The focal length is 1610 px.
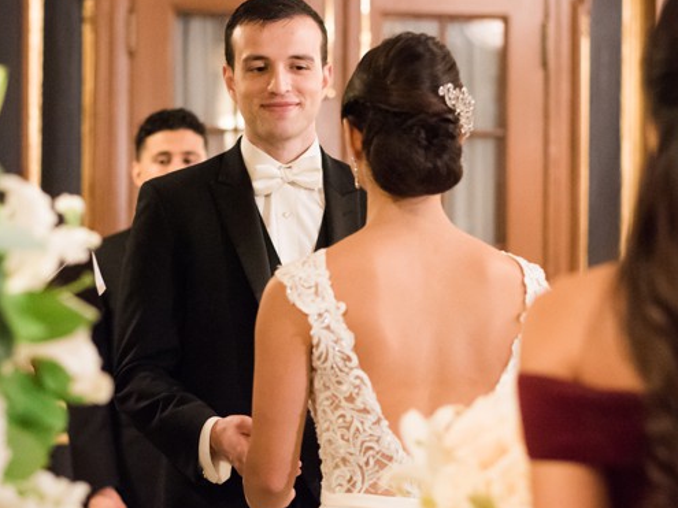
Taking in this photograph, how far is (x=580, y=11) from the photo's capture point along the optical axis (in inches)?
282

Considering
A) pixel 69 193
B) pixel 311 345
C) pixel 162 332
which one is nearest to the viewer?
pixel 311 345

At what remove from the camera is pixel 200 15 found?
22.5 feet

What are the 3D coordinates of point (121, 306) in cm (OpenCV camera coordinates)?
(-44, 10, 321)

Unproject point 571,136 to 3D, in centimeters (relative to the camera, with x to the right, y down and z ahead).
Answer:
(103, -52, 718)

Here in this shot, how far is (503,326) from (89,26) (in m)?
4.51

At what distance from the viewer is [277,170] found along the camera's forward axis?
10.7 ft

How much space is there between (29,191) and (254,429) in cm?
110

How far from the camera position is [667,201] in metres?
1.52

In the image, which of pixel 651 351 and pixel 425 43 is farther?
pixel 425 43

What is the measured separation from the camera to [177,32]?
22.4ft

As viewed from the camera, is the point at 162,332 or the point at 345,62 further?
the point at 345,62

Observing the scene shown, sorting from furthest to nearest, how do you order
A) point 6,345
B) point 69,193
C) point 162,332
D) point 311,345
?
point 69,193 > point 162,332 > point 311,345 > point 6,345

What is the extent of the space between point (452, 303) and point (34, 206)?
1062 millimetres

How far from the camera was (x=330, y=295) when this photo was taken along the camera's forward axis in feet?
8.30

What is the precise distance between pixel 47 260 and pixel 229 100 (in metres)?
5.28

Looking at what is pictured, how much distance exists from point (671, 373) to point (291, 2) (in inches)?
79.8

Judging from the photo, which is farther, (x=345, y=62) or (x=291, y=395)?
(x=345, y=62)

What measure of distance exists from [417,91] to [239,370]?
836 millimetres

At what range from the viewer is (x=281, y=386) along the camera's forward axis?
255 cm

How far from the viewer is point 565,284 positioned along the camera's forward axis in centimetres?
163

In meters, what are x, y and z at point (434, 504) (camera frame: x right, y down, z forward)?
(0.10, 0.27, 1.74)

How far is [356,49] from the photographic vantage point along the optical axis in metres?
7.00
